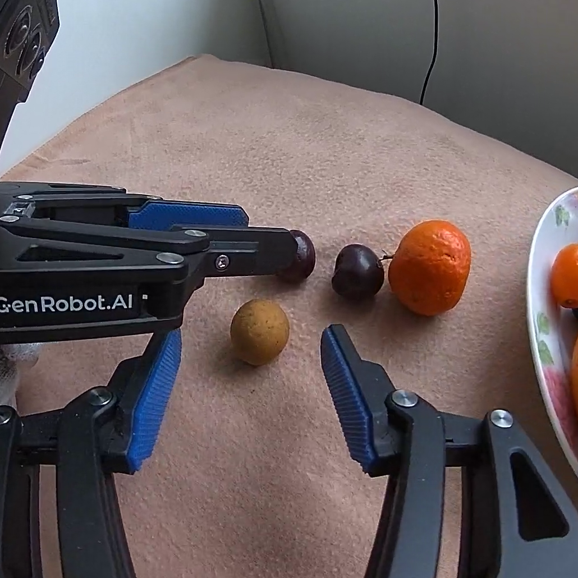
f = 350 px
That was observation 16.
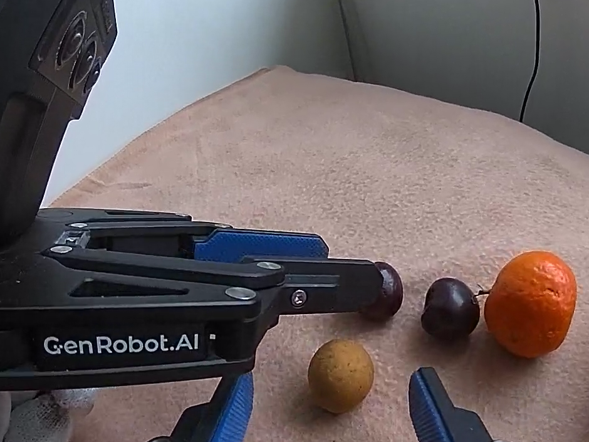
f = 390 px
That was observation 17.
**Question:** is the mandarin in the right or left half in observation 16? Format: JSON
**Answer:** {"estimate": "right"}

